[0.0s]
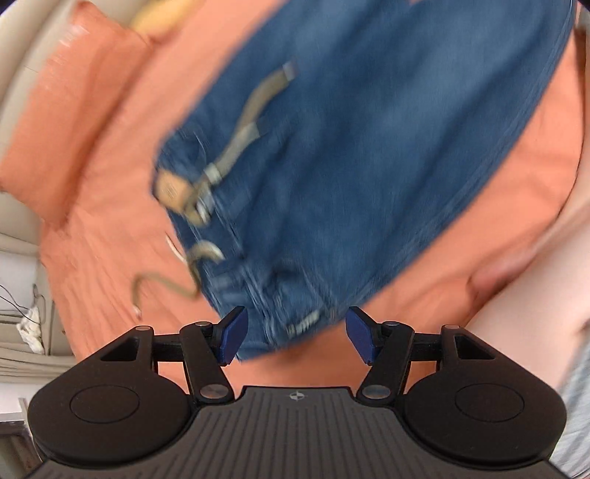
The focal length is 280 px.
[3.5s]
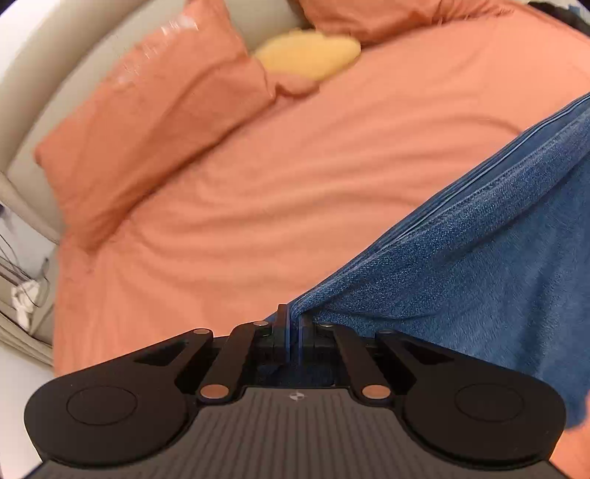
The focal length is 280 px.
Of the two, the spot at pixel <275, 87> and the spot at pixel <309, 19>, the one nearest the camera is the spot at pixel <275, 87>.
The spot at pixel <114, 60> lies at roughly 43.9 cm from the camera.
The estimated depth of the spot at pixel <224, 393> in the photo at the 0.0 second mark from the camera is 6.1 cm.
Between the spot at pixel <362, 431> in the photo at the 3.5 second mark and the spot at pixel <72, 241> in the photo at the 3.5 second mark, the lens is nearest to the spot at pixel <362, 431> in the photo at the 3.5 second mark.
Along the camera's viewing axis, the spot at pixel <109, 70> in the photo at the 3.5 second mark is 44.6 cm out.
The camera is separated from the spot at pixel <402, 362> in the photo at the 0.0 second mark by 7.4 cm.
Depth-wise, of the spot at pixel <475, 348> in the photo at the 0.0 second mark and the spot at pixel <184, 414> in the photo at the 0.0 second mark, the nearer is the spot at pixel <184, 414> in the photo at the 0.0 second mark.
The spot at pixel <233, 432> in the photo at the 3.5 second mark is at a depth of 4.8 cm.
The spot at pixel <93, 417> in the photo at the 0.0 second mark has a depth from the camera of 4.1 cm.
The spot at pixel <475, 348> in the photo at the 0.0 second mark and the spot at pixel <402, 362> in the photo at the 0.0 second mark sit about 3.0 cm from each other.
